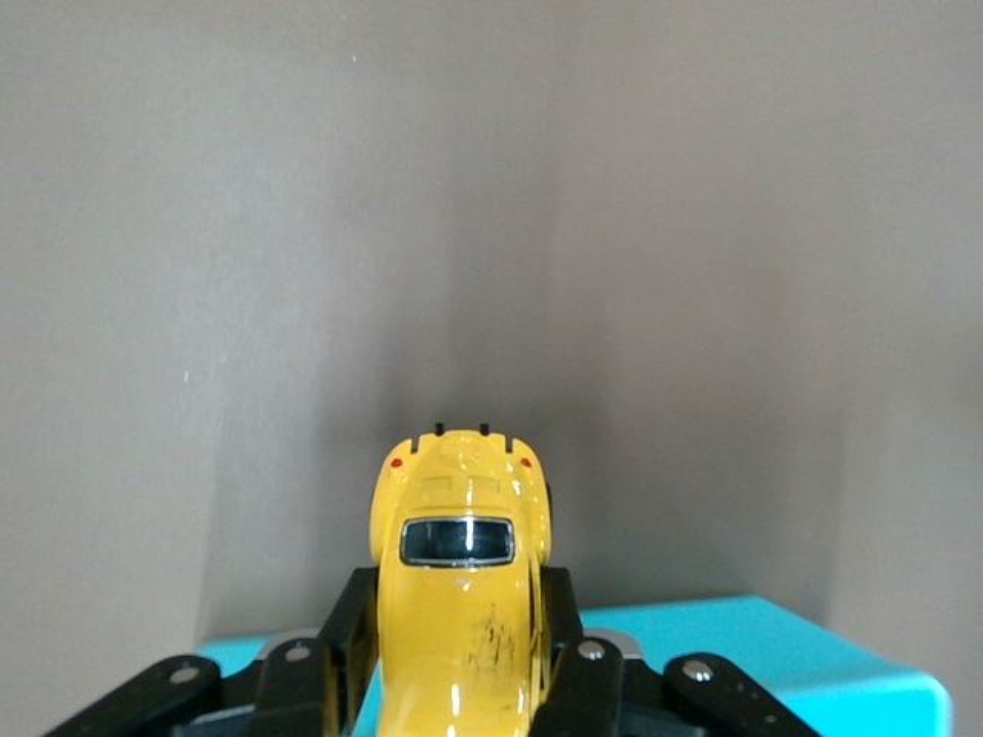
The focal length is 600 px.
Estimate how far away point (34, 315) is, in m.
0.24
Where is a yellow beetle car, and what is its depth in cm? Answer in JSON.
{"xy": [458, 525], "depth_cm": 13.6}
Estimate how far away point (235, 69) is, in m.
0.26
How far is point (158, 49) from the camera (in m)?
0.25
